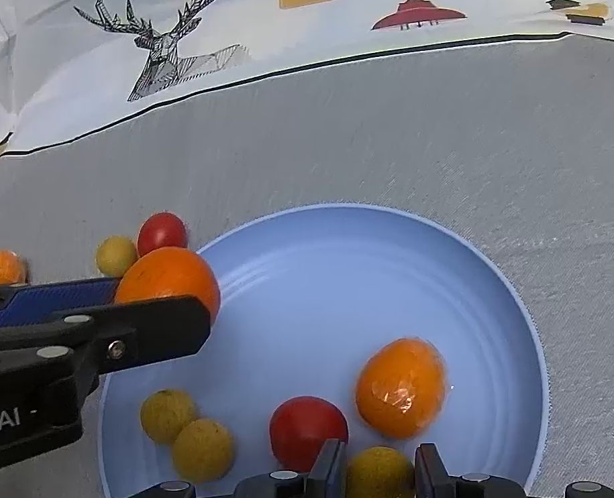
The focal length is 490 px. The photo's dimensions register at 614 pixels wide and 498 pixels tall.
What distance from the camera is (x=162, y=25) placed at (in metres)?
0.504

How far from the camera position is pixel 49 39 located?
19.92 inches

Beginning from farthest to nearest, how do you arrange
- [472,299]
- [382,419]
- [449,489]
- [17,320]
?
[472,299] → [382,419] → [17,320] → [449,489]

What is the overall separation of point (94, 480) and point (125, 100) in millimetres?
358

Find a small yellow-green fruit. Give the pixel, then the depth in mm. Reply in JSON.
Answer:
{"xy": [378, 488], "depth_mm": 123}

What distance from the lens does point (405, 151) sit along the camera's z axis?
0.308 m

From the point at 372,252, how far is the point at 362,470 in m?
0.138

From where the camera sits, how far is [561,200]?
256 millimetres

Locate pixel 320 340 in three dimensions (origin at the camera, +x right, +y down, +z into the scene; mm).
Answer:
(6, 43, 237)

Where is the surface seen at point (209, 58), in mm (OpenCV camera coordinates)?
(-97, -187, 461)

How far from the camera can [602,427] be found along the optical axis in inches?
6.95

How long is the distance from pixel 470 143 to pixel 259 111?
0.529 feet

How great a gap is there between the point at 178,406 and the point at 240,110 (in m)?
0.245

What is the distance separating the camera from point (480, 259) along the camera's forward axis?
214mm

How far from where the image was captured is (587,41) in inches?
13.23

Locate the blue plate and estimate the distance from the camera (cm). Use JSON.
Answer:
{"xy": [494, 317], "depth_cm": 20.6}

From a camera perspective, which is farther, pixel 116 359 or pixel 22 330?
pixel 116 359

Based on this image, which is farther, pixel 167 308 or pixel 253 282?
pixel 253 282

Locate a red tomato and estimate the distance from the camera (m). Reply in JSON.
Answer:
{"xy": [307, 432], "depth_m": 0.186}

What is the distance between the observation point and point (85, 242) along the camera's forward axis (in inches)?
13.54
